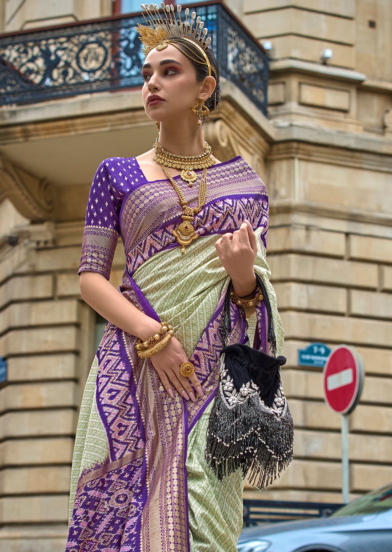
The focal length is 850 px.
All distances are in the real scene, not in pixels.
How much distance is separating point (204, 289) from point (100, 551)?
32.7 inches

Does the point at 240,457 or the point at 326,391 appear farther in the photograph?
the point at 326,391

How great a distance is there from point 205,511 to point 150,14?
5.40 feet

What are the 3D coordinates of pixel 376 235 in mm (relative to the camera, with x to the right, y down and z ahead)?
(2408, -544, 11359)

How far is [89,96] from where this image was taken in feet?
37.6

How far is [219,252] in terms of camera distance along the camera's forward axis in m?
2.54

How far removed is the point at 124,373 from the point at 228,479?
446mm

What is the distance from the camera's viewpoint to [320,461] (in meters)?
10.4

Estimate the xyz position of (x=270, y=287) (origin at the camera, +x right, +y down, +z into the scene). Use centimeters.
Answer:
(24, 4, 269)

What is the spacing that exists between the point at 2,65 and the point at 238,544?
731cm

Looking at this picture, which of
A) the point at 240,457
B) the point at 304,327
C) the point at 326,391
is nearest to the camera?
the point at 240,457

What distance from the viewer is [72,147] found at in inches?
424

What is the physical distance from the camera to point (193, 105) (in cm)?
287

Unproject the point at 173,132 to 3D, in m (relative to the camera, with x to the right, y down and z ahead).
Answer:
(-0.08, -0.49, 2.89)

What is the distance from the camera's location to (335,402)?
7.90 meters

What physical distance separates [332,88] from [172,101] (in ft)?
30.2

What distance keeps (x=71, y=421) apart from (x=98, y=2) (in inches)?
242

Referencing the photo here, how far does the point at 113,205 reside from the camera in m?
2.74

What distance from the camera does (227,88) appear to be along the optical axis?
9766 millimetres

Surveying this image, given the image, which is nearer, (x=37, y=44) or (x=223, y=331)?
(x=223, y=331)

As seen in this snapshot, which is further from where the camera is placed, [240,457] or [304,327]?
[304,327]

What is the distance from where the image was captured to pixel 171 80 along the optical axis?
2.79m

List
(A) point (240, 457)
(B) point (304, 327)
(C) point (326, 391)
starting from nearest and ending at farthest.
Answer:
1. (A) point (240, 457)
2. (C) point (326, 391)
3. (B) point (304, 327)
